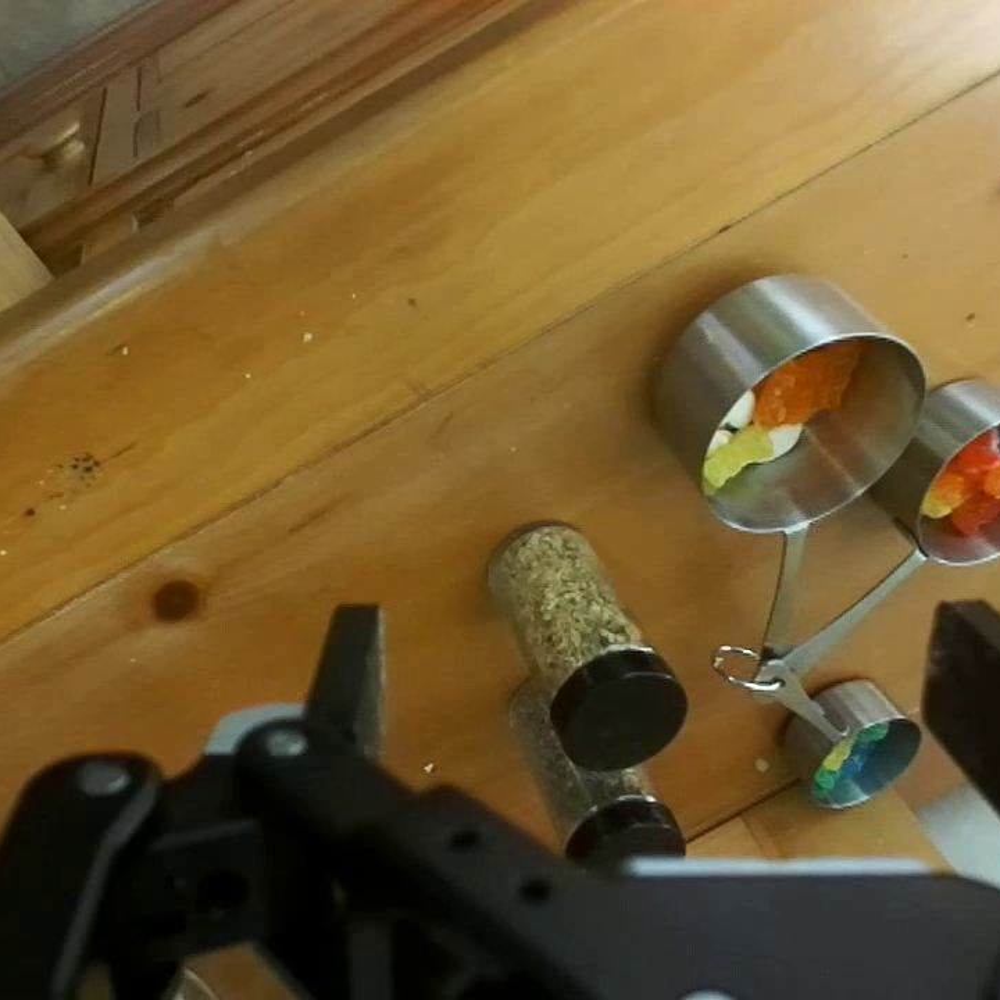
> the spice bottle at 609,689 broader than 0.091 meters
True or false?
false
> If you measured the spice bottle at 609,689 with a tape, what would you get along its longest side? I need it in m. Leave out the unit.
0.096
